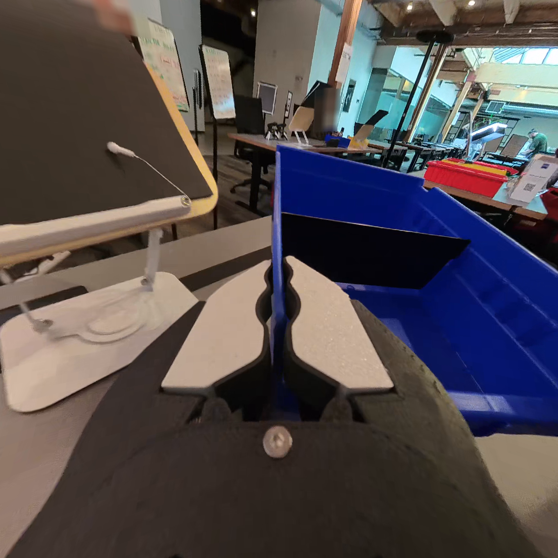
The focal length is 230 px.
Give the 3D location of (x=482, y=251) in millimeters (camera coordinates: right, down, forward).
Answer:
(195, -26, 225)

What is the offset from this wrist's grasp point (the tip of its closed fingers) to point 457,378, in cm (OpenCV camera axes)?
(15.7, 9.8, 6.3)

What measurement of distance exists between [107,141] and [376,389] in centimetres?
34.6

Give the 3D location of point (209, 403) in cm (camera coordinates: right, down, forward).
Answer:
(-1.7, 3.1, 5.9)

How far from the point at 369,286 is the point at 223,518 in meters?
0.261

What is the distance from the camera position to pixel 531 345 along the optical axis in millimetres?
175

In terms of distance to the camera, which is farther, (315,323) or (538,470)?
(538,470)

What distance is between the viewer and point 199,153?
34.3cm

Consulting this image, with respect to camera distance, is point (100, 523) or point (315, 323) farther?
point (315, 323)

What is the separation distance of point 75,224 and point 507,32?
27.042ft

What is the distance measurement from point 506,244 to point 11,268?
7.319 ft

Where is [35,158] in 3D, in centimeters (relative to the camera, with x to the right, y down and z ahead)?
(-22.3, -11.1, 21.4)

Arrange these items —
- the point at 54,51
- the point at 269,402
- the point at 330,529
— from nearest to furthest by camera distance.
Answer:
1. the point at 330,529
2. the point at 269,402
3. the point at 54,51

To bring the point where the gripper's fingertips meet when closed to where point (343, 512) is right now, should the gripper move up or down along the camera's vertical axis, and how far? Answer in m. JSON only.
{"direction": "down", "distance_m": 0.051}

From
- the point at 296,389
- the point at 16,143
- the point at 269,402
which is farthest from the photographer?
the point at 16,143

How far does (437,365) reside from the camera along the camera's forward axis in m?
0.212

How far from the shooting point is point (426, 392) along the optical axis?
0.062 m

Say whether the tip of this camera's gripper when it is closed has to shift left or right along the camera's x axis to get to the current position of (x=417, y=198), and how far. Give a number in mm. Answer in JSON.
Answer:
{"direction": "right", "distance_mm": 190}

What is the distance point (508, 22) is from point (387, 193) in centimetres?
783.0

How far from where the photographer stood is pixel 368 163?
383.5 centimetres

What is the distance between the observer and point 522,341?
180 mm

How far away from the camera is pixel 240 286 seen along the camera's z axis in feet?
0.333

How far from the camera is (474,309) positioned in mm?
218

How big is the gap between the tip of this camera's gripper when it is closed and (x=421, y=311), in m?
0.202

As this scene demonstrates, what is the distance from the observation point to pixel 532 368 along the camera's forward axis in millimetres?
171

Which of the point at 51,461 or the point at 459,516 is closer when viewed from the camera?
the point at 459,516

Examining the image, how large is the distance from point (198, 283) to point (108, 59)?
0.321m
